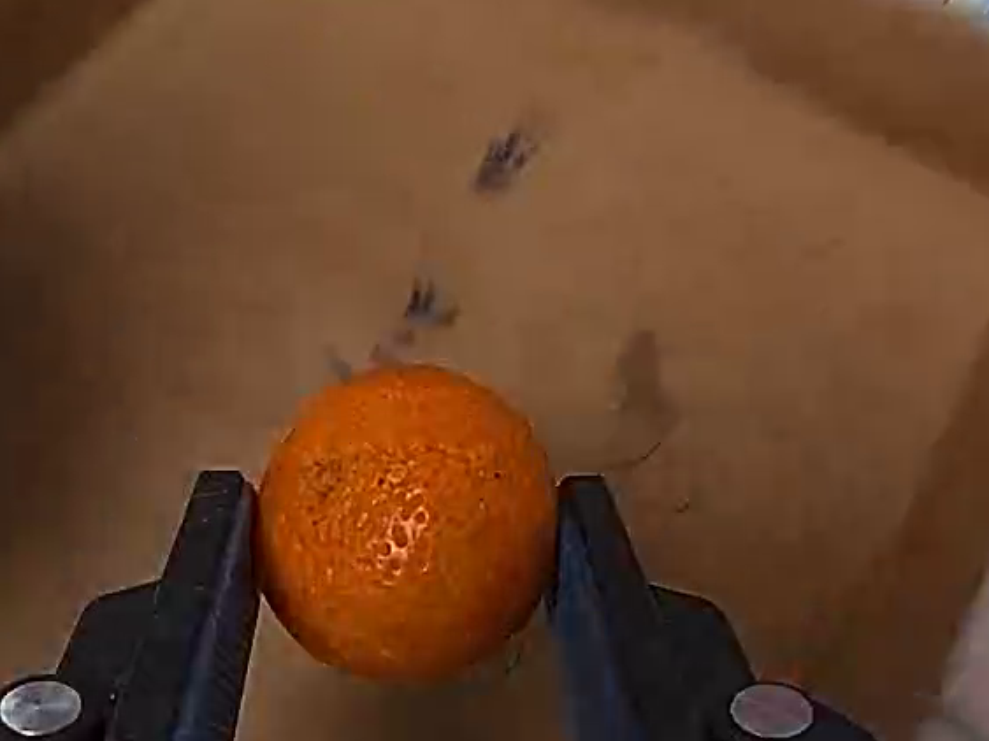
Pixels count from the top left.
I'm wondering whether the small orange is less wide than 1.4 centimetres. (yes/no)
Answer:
No.
